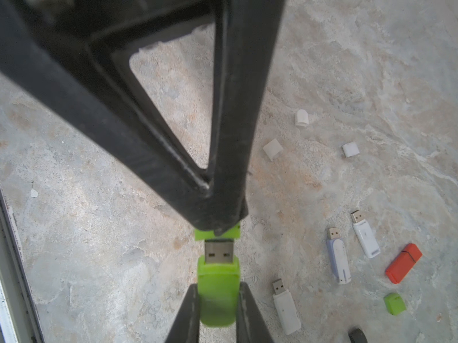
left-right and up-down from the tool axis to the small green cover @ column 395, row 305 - right: 213 millimeters and down: 139 millimeters
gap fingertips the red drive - 288 millimeters
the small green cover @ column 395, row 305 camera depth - 230 millimeters
